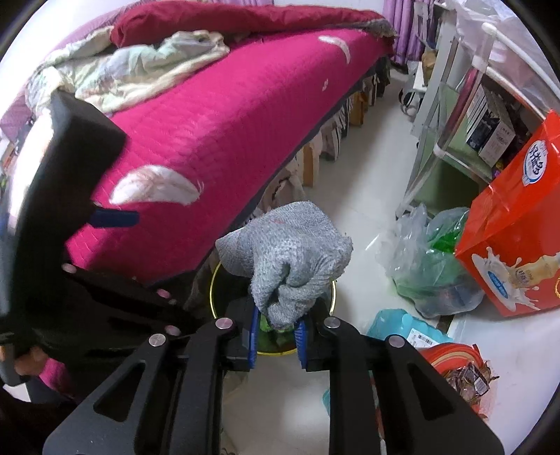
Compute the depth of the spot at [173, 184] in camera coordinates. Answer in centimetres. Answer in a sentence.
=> From the lens, the spot at [173, 184] is about 25.9 cm away.
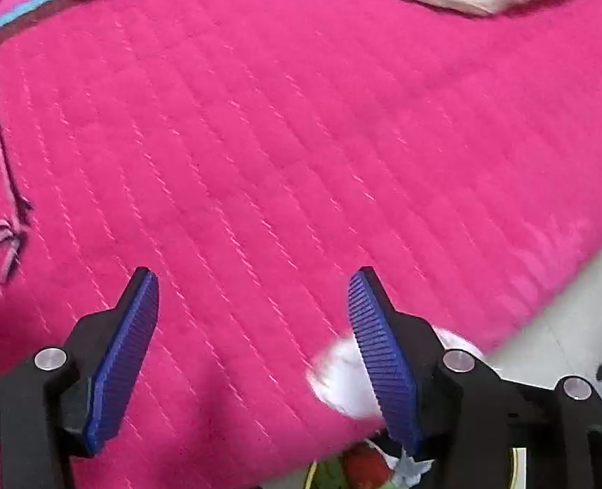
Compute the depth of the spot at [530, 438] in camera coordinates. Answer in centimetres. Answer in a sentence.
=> From the lens, the spot at [530, 438] is about 7.3 cm away.
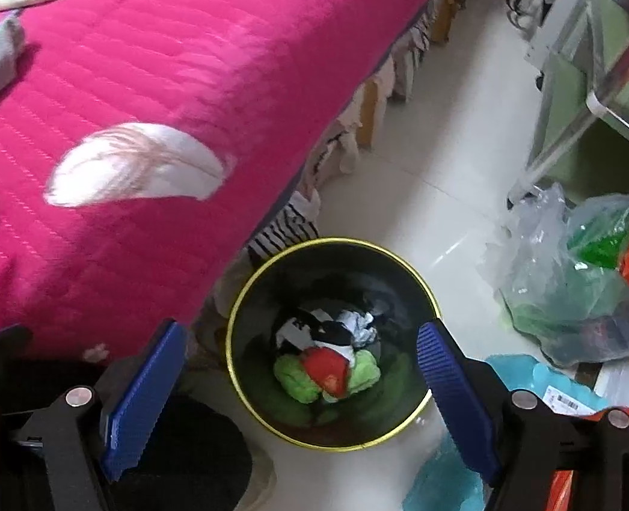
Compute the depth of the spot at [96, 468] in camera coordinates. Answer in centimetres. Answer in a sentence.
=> From the lens, the spot at [96, 468] is about 5.4 cm away.
